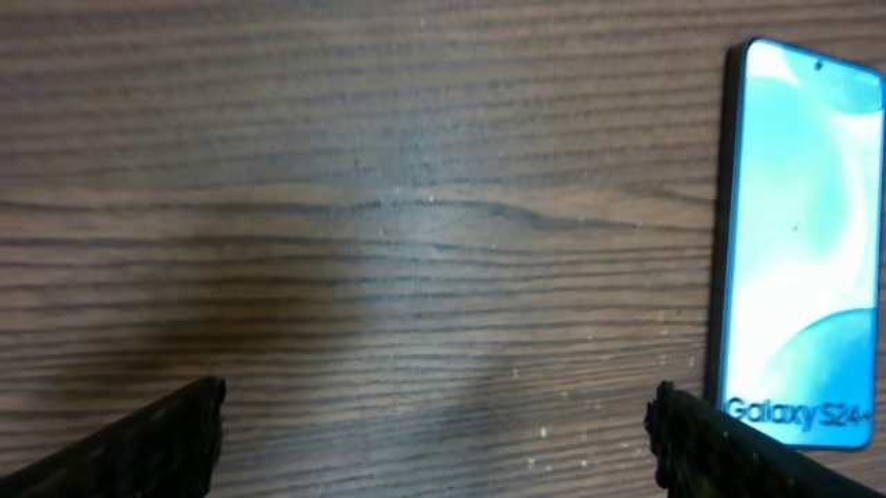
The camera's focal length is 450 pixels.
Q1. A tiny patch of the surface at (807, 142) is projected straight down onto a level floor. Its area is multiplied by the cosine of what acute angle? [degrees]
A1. 2°

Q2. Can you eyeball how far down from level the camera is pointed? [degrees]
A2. 75°

